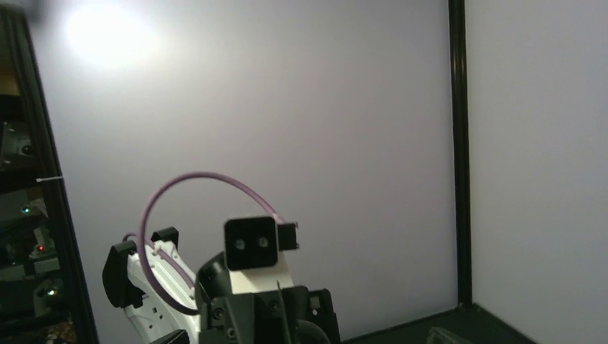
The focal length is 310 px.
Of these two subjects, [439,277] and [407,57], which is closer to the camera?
[407,57]

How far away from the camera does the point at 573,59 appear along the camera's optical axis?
0.59 metres

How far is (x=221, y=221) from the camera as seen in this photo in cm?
75.3

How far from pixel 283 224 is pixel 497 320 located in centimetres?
87.0

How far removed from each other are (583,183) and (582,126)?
11.0 centimetres

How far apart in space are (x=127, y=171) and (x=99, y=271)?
24.0 centimetres

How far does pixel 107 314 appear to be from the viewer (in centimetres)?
71.8

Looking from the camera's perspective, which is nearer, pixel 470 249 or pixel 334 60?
pixel 334 60

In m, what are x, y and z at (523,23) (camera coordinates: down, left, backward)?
(-0.329, -0.490, -0.673)

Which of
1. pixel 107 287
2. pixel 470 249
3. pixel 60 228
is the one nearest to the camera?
pixel 107 287

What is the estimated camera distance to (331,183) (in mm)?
812

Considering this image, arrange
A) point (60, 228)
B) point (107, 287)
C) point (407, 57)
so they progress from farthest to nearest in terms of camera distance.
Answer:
point (407, 57) → point (60, 228) → point (107, 287)

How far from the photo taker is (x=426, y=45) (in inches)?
32.74

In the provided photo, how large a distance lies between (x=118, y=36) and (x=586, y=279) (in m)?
1.08

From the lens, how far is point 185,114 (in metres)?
0.70

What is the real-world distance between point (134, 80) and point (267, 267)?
60.1 centimetres

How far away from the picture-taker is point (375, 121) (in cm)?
82.0

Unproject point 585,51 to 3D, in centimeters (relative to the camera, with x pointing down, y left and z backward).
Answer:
(-22.5, -52.8, -57.0)

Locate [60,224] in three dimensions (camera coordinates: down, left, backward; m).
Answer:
(0.111, 0.516, -0.661)

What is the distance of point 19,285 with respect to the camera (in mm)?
1083

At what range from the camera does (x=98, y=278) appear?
703mm

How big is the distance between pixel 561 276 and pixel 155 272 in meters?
0.81
